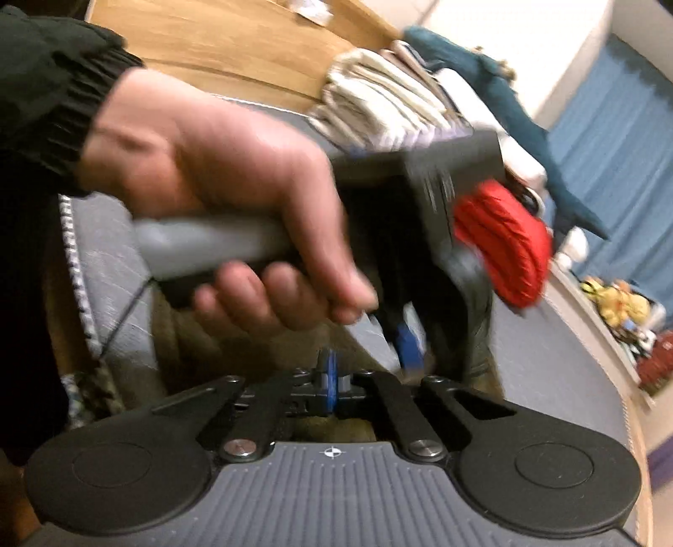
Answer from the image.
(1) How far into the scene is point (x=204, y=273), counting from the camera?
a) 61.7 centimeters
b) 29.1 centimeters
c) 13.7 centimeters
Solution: c
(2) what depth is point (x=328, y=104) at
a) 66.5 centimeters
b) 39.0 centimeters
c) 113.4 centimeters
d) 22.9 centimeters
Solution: c
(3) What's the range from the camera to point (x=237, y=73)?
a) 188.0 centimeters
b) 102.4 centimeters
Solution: b
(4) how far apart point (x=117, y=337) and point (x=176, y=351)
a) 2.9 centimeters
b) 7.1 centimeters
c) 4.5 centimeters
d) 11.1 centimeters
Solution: b
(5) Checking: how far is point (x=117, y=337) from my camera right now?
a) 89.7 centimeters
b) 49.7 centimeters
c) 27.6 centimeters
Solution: c
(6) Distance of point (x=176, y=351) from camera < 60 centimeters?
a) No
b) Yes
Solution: b
